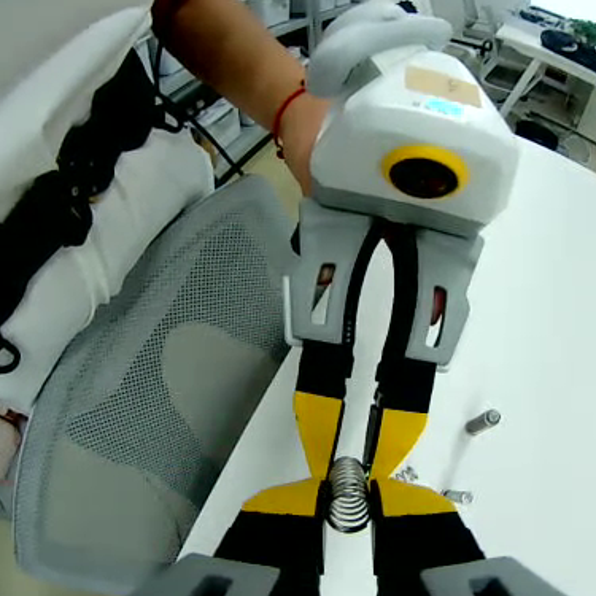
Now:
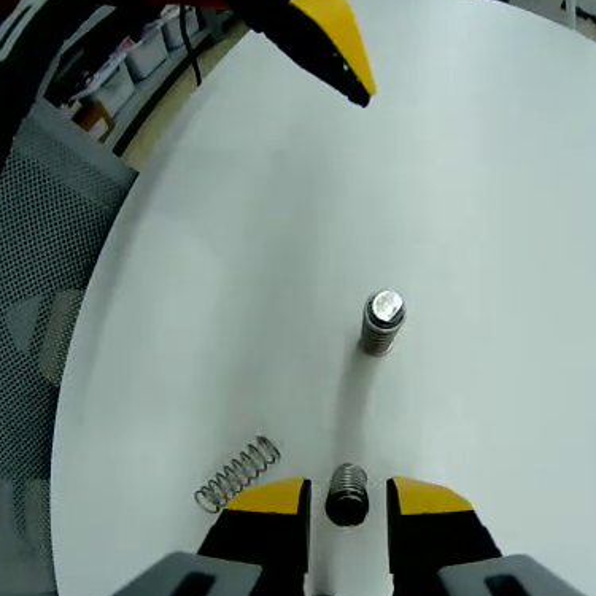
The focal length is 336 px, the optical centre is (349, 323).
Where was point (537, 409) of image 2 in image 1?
[544, 474]
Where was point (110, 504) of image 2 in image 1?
hidden
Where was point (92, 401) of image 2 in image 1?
[289, 429]
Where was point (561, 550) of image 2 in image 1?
[546, 559]
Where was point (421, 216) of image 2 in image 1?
[505, 363]
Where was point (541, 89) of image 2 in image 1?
[592, 269]
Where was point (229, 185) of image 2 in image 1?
hidden
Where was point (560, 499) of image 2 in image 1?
[549, 527]
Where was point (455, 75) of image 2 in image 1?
[539, 257]
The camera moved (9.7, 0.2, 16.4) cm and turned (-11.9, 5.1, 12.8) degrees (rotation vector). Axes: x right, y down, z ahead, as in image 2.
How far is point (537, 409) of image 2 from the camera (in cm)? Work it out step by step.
In image 1: (544, 474)
Lens distortion: too large to triangulate
Depth by eye ≈ 16.8 cm
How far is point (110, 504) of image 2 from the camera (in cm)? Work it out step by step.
In image 1: hidden, so can't triangulate
Depth by eye ≈ 15.2 cm
